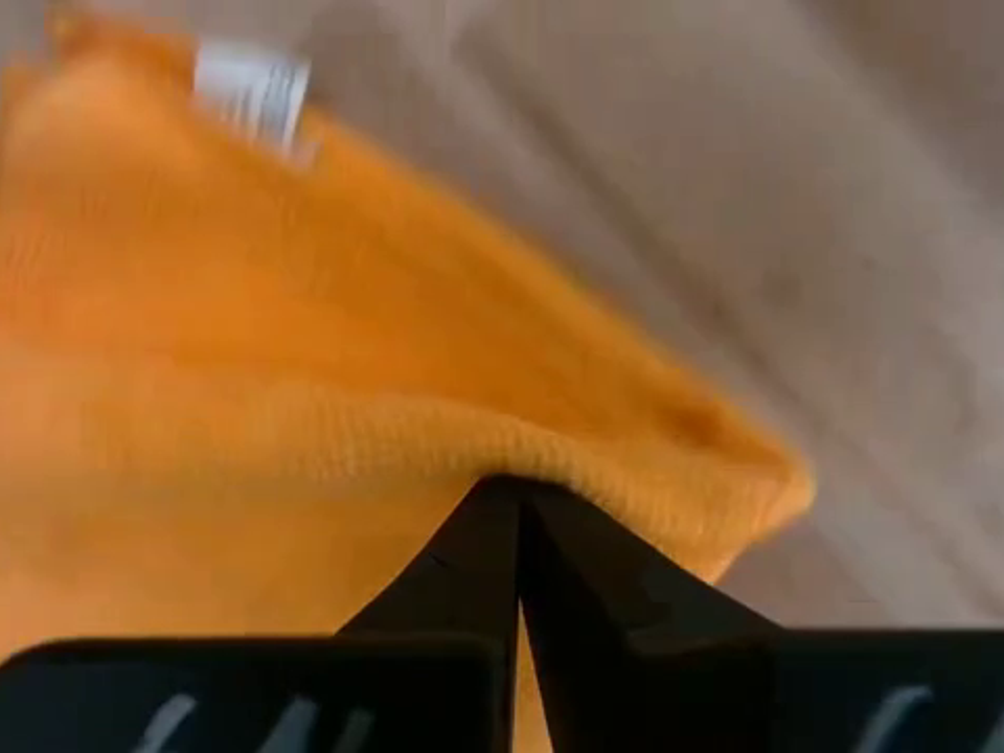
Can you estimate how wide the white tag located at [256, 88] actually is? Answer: Probably around 2.1 centimetres.
